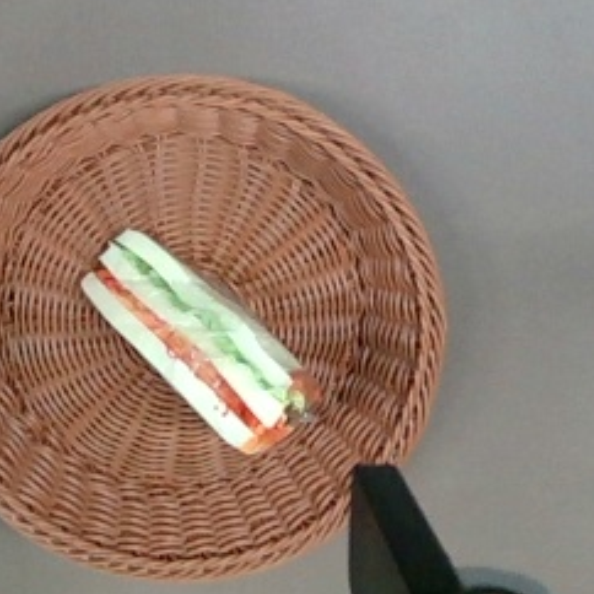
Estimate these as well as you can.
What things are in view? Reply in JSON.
["sandwich", "wicker basket", "grey surface", "dark gripper part"]

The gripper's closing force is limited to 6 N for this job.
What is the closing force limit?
The closing force limit is 6 N.

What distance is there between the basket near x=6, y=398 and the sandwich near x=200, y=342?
~5.8 inches

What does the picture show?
A wrapped sandwich lies in a round brown wicker basket on a plain grey surface, with a dark gripper part at the bottom edge.

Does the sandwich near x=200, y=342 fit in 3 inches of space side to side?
Yes

